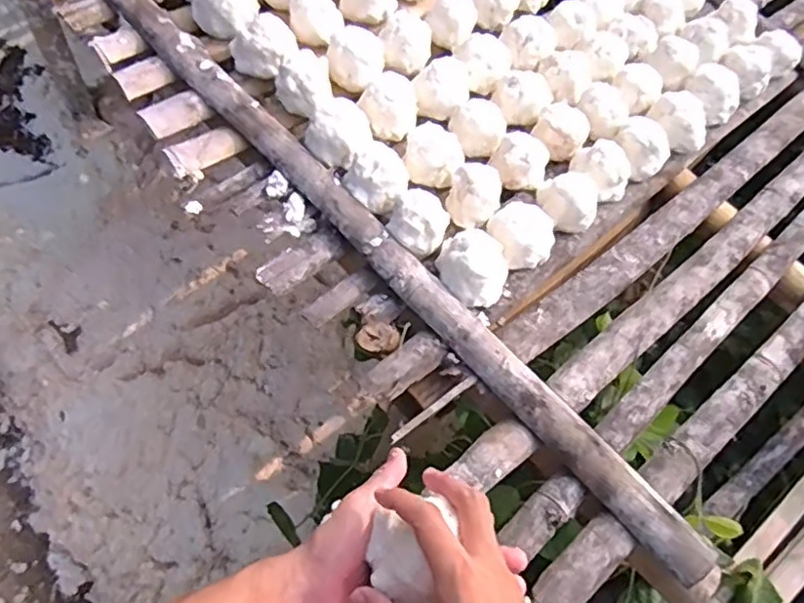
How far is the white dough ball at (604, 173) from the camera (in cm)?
81.3
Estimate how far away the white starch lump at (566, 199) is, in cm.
77.1
